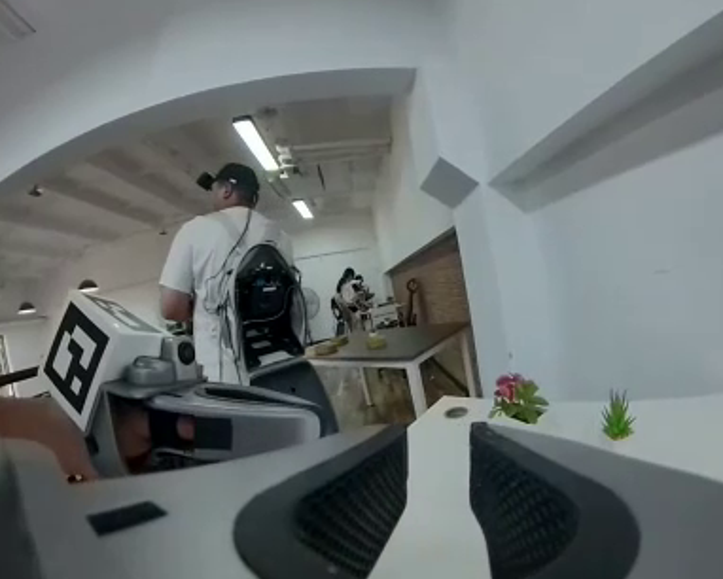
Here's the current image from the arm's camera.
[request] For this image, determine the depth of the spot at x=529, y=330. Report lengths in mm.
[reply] 1027
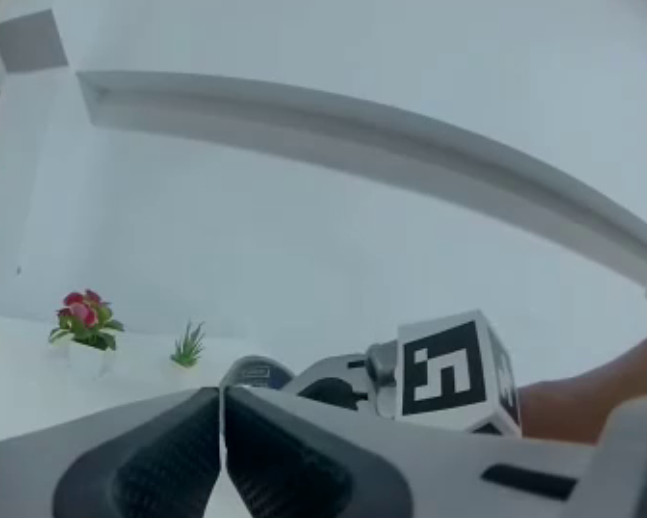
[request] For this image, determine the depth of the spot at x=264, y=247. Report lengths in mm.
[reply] 849
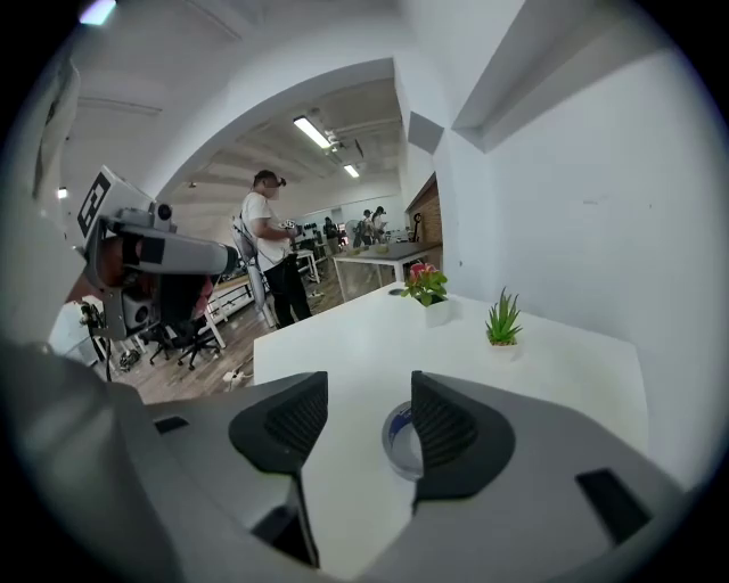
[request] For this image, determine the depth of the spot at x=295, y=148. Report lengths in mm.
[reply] 3183
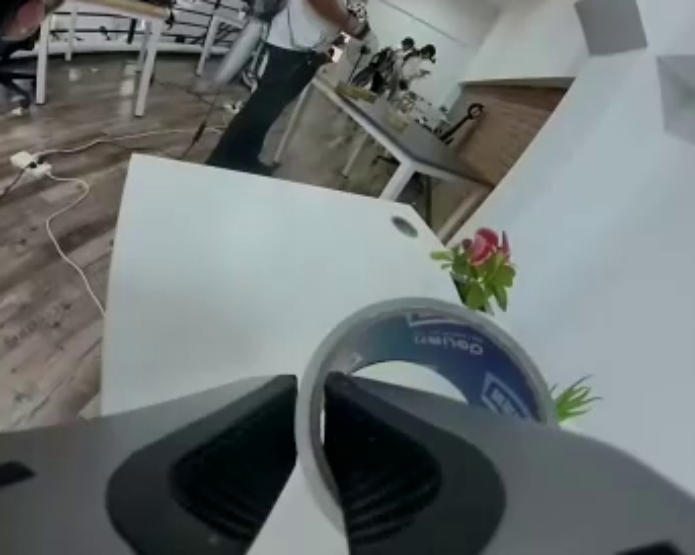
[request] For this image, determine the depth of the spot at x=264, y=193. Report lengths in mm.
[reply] 461
